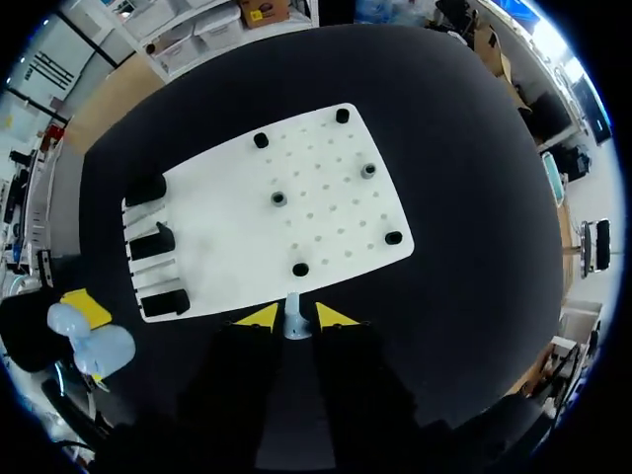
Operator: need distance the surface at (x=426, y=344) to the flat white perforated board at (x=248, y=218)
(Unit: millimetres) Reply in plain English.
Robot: The straight-line distance between the surface at (x=426, y=344) and the flat white perforated board at (x=248, y=218) is 211 mm.
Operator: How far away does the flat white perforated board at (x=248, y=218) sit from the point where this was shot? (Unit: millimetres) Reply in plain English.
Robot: As far as I can tell, the flat white perforated board at (x=248, y=218) is 176 mm from the camera.
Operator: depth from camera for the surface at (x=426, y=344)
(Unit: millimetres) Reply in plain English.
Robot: The surface at (x=426, y=344) has a depth from the camera of 160 mm.
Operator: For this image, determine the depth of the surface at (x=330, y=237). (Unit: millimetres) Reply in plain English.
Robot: The z-distance from the camera to the surface at (x=330, y=237) is 170 mm.
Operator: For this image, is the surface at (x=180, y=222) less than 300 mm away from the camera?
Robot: Yes
